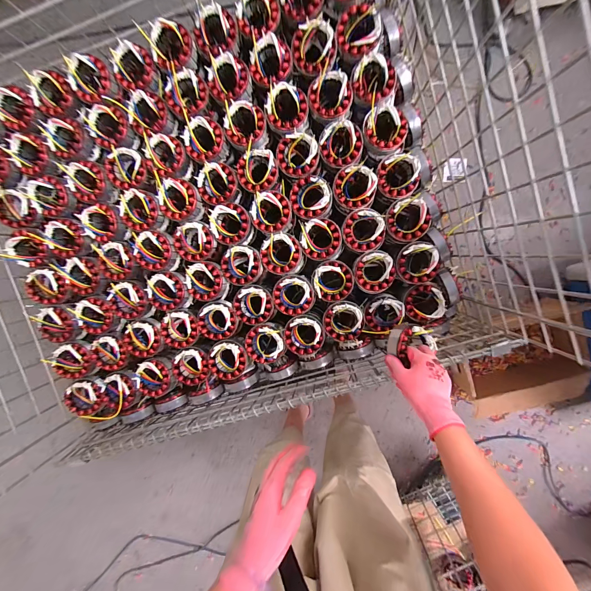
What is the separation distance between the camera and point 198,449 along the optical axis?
3.655ft

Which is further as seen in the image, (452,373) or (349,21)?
(452,373)

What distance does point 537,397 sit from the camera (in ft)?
3.092

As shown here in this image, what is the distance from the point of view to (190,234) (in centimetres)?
64.6

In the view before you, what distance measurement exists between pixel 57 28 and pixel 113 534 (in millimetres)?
1647

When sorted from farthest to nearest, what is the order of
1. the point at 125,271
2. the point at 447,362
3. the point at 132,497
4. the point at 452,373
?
the point at 132,497, the point at 452,373, the point at 125,271, the point at 447,362

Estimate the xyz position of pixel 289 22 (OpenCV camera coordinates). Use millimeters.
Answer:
(-11, -540, 569)

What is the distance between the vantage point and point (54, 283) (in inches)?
25.14

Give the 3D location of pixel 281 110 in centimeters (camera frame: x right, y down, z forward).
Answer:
(-3.0, -39.2, 60.9)

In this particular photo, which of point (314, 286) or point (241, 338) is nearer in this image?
point (314, 286)

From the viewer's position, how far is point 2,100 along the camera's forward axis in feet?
1.926

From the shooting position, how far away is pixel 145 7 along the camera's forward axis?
0.518 meters

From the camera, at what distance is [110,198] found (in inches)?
24.64

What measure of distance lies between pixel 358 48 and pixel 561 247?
913mm

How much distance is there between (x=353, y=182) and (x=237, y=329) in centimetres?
41.5

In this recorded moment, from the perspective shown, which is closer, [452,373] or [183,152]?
[183,152]

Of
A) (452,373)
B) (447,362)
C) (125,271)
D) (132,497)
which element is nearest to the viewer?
(447,362)

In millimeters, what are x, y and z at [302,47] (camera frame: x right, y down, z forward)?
(14, -483, 560)

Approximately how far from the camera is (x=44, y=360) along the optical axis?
633mm

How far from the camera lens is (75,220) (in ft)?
2.029

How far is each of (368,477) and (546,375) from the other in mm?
754

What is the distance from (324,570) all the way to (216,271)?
21.50 inches

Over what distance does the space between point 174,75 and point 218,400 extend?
0.690 meters
